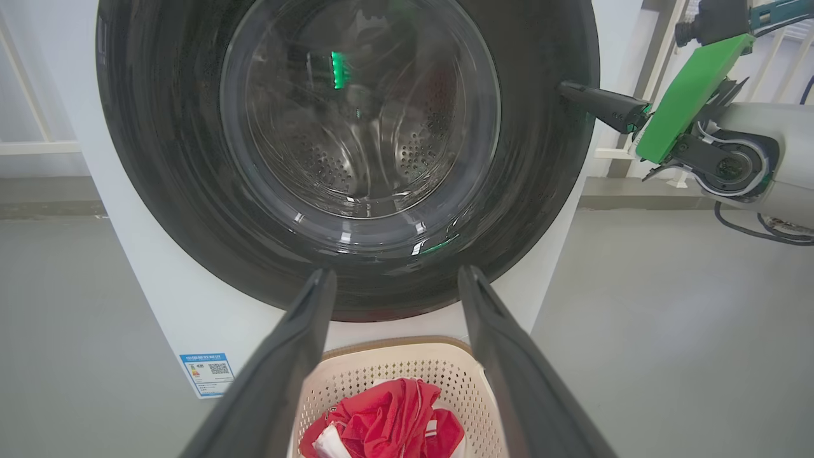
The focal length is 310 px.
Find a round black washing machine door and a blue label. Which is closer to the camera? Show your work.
Round black washing machine door: at (159, 146), depth ≈ 29.9 cm
Blue label: at (206, 371), depth ≈ 50.6 cm
Comparison: 29.9 < 50.6
Answer: round black washing machine door
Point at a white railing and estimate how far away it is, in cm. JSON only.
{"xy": [612, 154], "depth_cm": 140.2}
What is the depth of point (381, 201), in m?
0.437
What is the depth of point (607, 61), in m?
0.354
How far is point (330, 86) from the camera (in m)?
0.348
